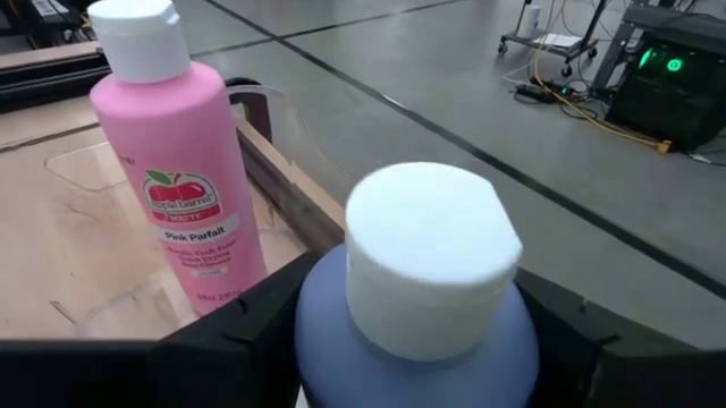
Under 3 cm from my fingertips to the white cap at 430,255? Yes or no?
no
